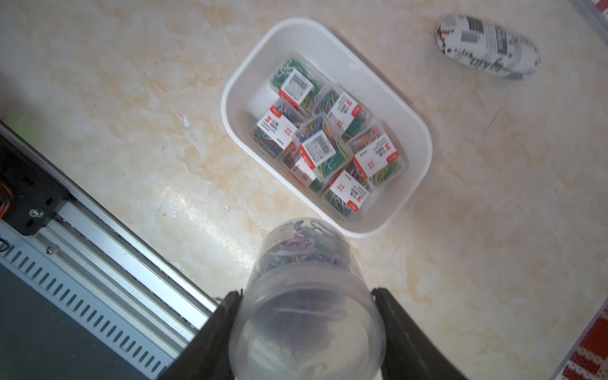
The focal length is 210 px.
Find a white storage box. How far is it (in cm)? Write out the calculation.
Pixel: (300, 36)
Edges: (247, 56), (409, 197)
Apparent size = sqrt((409 - 247)^2 + (197 - 56)^2) = 215 px
True size ≈ 25.2 cm
Depth = focal length * true size / apparent size = 210 * 25.2 / 215 = 24.6 cm
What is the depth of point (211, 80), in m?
0.31
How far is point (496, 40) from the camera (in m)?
0.30
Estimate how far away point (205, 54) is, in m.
0.31
